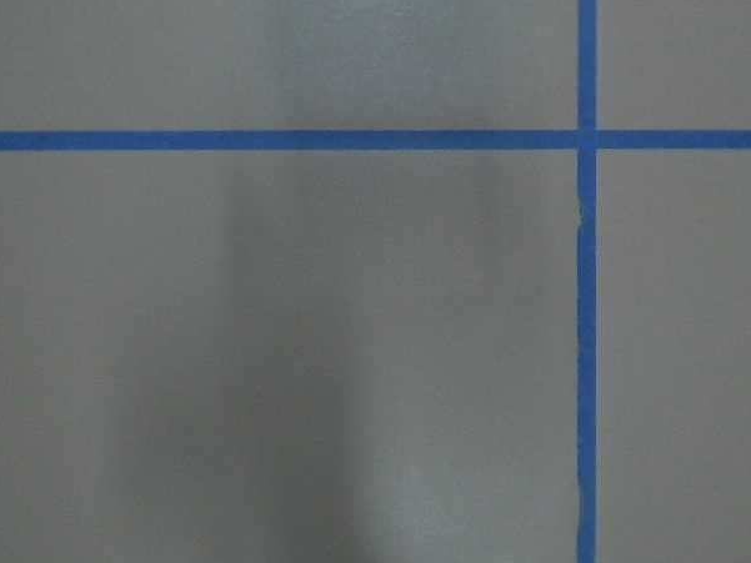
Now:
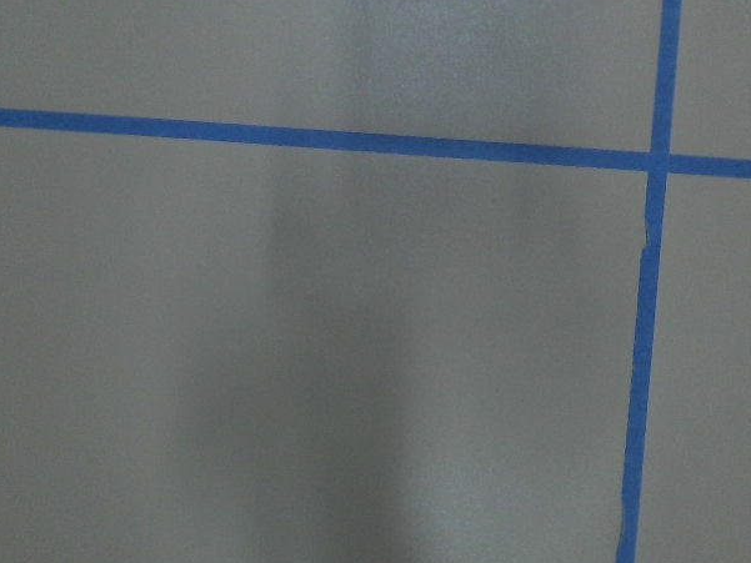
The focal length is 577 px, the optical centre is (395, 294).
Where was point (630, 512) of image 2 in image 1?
[587, 493]
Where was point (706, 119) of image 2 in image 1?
[631, 92]
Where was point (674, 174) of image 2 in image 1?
[603, 150]
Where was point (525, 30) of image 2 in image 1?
[443, 14]
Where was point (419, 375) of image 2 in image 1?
[364, 374]
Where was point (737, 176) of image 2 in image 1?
[666, 148]
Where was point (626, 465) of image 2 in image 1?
[580, 445]
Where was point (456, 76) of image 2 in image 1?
[377, 66]
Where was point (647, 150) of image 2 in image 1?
[575, 127]
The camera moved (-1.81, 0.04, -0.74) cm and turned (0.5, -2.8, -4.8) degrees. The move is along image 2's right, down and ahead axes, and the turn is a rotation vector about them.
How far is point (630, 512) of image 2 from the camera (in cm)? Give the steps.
Same point in image 1: (587, 493)
Lens distortion: small
With the camera's turn undone = (587, 493) rotated by (-0.5, 2.8, 4.8) degrees = (601, 519)
Shift in x = 601 − 630 = -29 px
Pixels from centre = 601 − 395 = 206 px
Depth = (focal length × move right − pixels from centre × move ahead) ÷ shift = (577 × (-1.81) − 206 × (-0.74)) ÷ (-29) = (-1044.37 − (-152.44)) ÷ (-29) = -891.93 ÷ (-29) = 30.8 cm
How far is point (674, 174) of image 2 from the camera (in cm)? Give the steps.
Same point in image 1: (603, 150)
Lens distortion: small
With the camera's turn undone = (603, 150) rotated by (-0.5, 2.8, 4.8) degrees = (646, 172)
Shift in x = 646 − 674 = -28 px
Pixels from centre = 646 − 395 = 251 px
Depth = (focal length × move right − pixels from centre × move ahead) ÷ shift = (577 × (-1.81) − 251 × (-0.74)) ÷ (-28) = (-1044.37 − (-185.74)) ÷ (-28) = -858.63 ÷ (-28) = 30.7 cm
